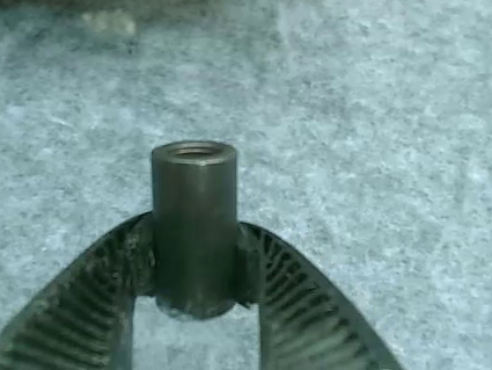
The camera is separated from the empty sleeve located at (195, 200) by 0.10 metres.
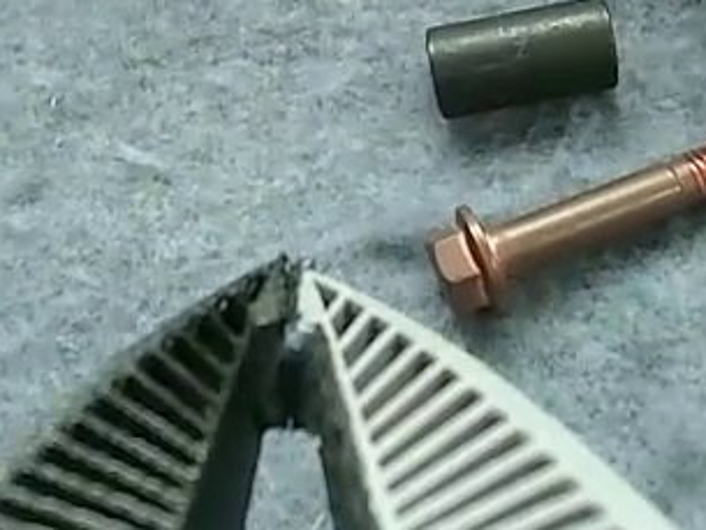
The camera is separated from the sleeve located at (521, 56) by 0.19 metres.
